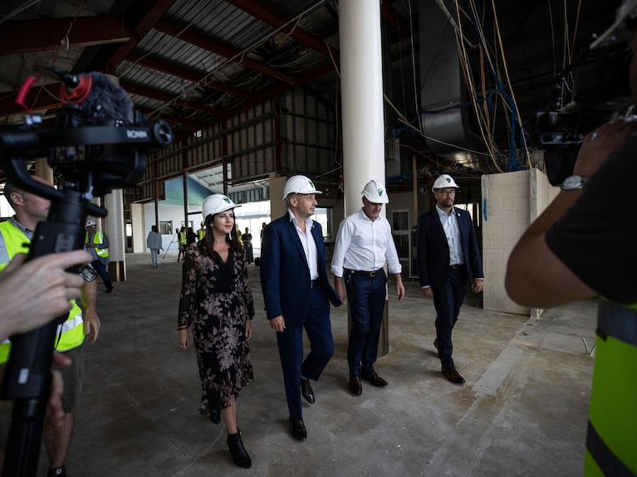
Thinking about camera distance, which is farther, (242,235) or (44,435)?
(242,235)

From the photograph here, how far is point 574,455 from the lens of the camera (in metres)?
2.05

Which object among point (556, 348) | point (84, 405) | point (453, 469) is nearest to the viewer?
point (453, 469)

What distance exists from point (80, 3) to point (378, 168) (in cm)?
615

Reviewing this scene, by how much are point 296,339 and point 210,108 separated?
13.6m

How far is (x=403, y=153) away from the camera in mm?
8116

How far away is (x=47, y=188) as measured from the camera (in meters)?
0.73

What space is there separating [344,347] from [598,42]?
12.6ft

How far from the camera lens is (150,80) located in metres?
11.0

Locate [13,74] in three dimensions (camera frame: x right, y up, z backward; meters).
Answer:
(-6.55, 3.54, -7.62)

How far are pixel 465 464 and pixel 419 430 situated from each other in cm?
39

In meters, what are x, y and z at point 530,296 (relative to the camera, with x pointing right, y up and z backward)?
(0.44, -0.12, -0.71)

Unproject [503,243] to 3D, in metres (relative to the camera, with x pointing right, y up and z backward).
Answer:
(2.88, -0.08, -5.28)

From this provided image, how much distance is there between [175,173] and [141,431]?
57.6 feet

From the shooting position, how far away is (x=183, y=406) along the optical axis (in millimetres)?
2866

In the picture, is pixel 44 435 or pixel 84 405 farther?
pixel 84 405

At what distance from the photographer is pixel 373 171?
362 cm

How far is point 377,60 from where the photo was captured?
11.8ft

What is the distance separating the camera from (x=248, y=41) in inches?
352

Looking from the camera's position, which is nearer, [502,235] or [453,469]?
[453,469]

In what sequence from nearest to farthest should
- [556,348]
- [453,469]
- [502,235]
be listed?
1. [453,469]
2. [556,348]
3. [502,235]

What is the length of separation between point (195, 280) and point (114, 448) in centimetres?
123

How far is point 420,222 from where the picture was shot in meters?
3.55
